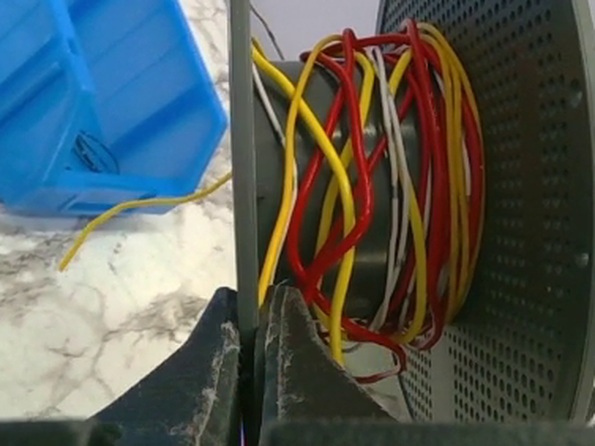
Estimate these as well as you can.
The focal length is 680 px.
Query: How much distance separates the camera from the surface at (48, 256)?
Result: 0.468 m.
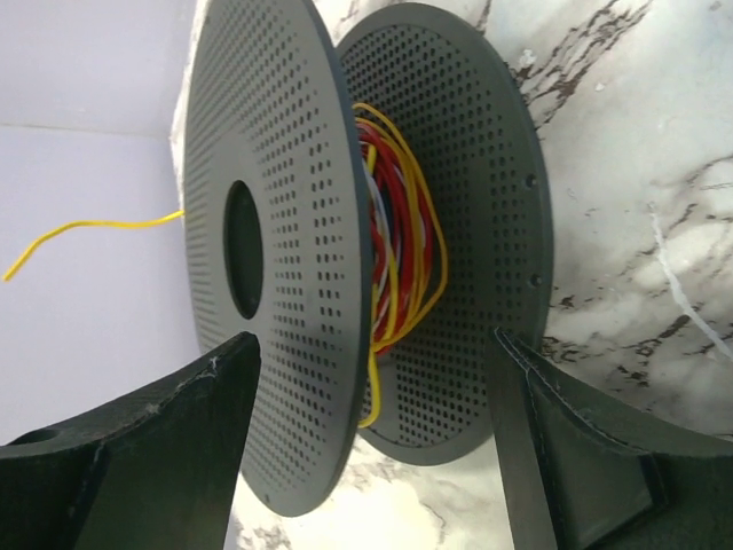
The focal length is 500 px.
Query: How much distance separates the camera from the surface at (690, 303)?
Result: 0.112 m.
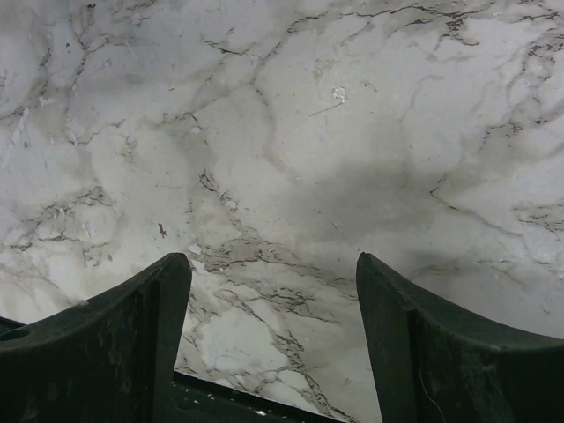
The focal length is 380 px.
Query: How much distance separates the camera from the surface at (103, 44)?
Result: 0.231 m.
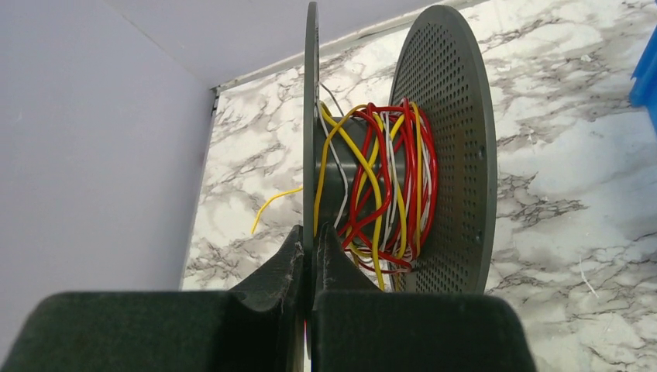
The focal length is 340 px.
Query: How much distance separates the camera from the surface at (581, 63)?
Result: 0.390 m.
